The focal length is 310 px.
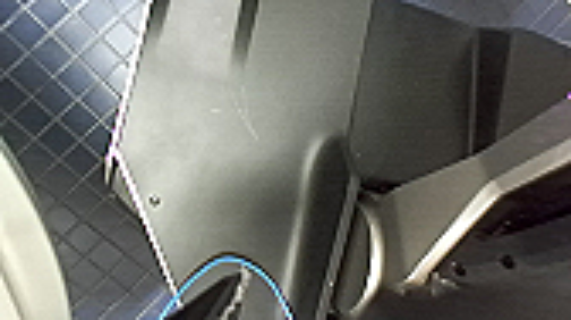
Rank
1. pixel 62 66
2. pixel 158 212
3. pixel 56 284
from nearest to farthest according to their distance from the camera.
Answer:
pixel 56 284 < pixel 158 212 < pixel 62 66

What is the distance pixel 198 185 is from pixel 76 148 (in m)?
0.39

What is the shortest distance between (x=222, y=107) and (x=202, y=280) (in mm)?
171

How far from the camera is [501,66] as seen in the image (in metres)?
0.38

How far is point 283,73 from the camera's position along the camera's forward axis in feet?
1.04

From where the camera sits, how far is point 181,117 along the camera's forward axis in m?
0.29

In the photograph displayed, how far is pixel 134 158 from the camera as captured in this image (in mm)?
282

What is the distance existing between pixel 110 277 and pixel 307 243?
0.48m

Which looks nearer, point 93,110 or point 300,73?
point 300,73

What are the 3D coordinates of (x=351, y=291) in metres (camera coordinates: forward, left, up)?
(0.274, -0.064, -0.111)

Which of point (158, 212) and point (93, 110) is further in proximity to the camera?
point (93, 110)

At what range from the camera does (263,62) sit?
0.31 meters

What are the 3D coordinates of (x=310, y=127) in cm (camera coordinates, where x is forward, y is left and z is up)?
(32.0, -3.1, 4.3)

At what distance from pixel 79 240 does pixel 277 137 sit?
48.1cm

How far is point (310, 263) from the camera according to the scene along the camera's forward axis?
30.0cm

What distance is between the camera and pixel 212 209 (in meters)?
0.30

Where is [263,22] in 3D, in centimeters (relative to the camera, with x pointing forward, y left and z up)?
(30.9, 1.8, 14.9)

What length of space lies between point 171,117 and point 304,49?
0.501ft

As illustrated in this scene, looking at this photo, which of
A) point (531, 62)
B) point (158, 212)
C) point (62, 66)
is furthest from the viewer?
point (62, 66)

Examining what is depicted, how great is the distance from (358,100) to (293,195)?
5.81 inches

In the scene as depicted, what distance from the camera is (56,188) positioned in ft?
1.80

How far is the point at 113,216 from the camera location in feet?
1.89

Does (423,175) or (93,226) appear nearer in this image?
(423,175)
